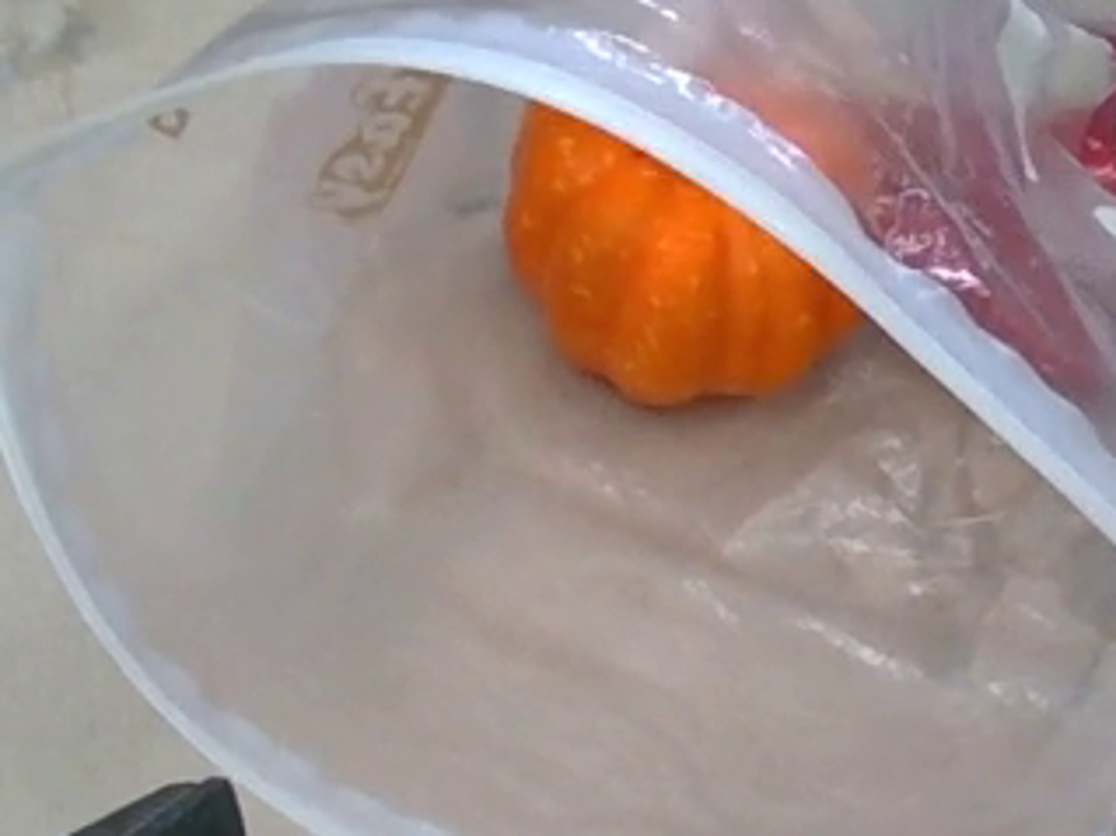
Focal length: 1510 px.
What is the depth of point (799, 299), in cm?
31.0
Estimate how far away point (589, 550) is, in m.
0.319
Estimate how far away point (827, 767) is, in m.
0.308
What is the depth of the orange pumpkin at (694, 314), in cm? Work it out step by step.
Physical size ≈ 7.1 cm
Edge pixels: (509, 191), (795, 381)
Size in pixels = √((795 − 509)² + (381 − 191)²) = 343 px
Depth = focal length × physical size / size in pixels = 1510 × 7.1 / 343 = 31.3 cm
